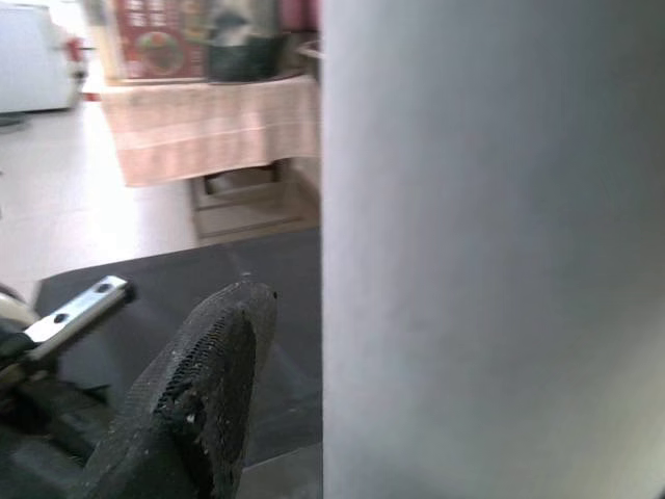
Measured from the camera, pixel 202,166 is 1.016 m away.
Looking through the camera, the white tube located at 488,251 is about 0.044 m away.
Between pixel 186,271 and pixel 641,80, the greater distance from the camera belongs to pixel 186,271.
